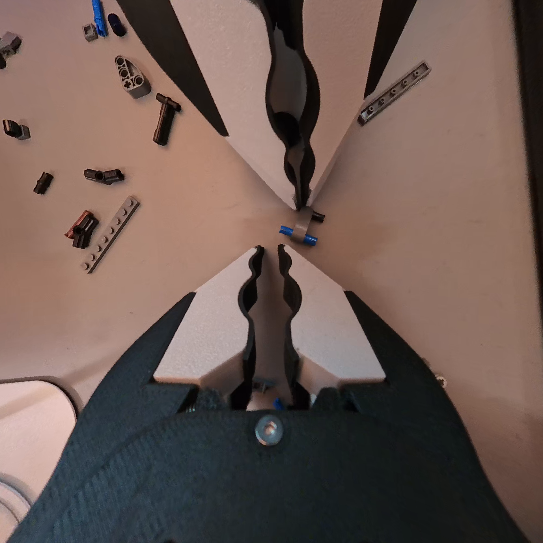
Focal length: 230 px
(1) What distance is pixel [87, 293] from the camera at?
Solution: Approximately 169 mm.
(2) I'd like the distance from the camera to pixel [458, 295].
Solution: Around 146 mm.
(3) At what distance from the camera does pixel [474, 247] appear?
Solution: About 144 mm from the camera.
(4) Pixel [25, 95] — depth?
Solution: Looks like 164 mm.
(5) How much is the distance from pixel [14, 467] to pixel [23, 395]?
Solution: I'd say 60 mm.
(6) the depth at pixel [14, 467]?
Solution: The depth is 178 mm.
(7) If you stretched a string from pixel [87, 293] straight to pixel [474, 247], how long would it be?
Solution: The distance is about 268 mm.
